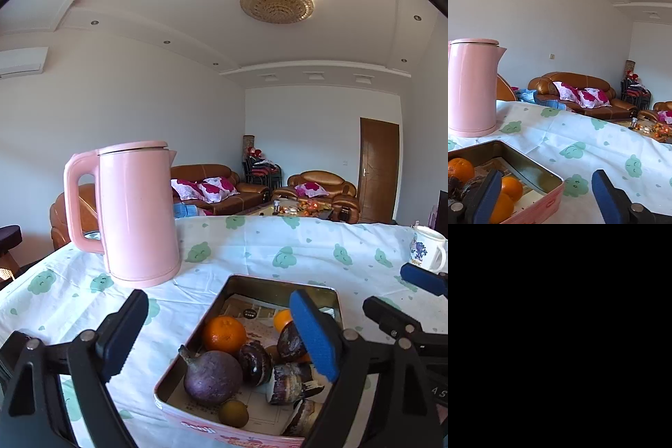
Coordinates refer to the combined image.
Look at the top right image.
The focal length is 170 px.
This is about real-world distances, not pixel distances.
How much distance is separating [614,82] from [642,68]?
0.892 m

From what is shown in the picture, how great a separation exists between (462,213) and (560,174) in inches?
9.67

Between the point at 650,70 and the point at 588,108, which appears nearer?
the point at 588,108

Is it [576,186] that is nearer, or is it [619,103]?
[576,186]

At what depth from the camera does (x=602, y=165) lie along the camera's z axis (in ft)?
1.123

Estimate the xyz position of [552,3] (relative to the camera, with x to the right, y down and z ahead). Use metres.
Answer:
(-0.095, -1.947, 2.656)

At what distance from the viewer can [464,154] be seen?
9.14 inches

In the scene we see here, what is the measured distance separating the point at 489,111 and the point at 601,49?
3774mm

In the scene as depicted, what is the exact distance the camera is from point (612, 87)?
4227 mm

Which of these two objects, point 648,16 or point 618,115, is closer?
point 618,115

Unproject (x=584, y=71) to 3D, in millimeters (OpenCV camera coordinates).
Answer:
(524, -841, 3548)

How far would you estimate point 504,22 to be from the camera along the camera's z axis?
2282mm

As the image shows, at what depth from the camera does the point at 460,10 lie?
5.973 feet

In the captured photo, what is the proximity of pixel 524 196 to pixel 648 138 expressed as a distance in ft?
1.110

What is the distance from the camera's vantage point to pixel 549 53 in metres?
2.934

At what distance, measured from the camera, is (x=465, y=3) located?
5.999ft

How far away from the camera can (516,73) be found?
265.1 centimetres

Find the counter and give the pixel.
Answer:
(600, 153)
